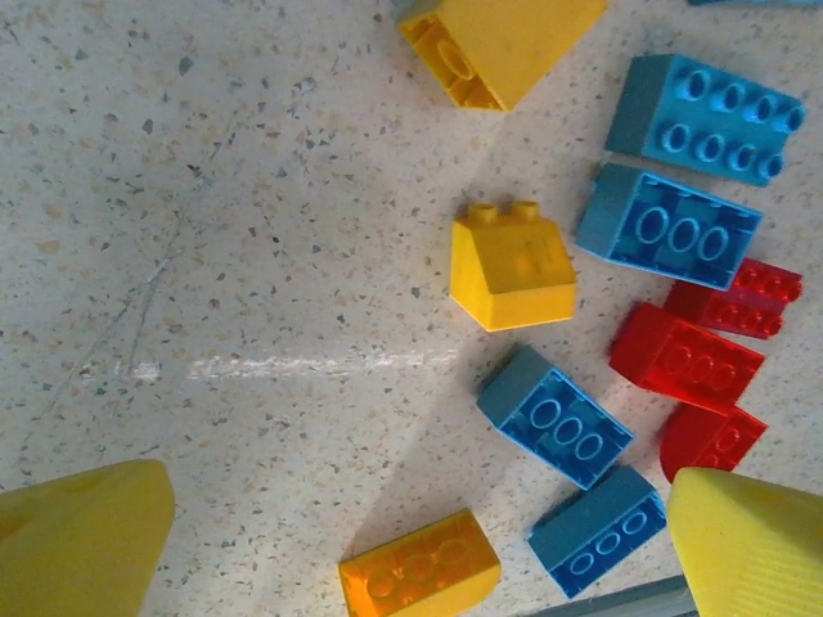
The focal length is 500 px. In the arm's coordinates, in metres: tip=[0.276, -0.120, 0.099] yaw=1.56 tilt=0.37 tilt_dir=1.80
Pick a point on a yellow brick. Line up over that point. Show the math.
Yellow brick: at (486, 50)
Going straight down, the gripper lands at: (327, 316)
Error right in the picture ≈ 0.038 m
Error up in the picture ≈ 0.079 m
Picture right, in the arm's axes = (cos(yaw), sin(yaw)) = (cos(1.56), sin(1.56)) = (0.011, 1.000)
Picture up, in the arm's axes = (-sin(yaw), cos(yaw)) = (-1.000, 0.011)
Move = error right × picture right + error up × picture up = 0.038 × (0.011, 1.000) + 0.079 × (-1.000, 0.011) = (-0.079, 0.039) m
Target = tip + move = (0.276, -0.120) + (-0.079, 0.039) = (0.197, -0.081) m
Distance to move = √((-0.079)² + 0.039²) = 0.088 m
Lined up to begin with (within 0.02 m)? 0.088 ≥ 0.02, so no
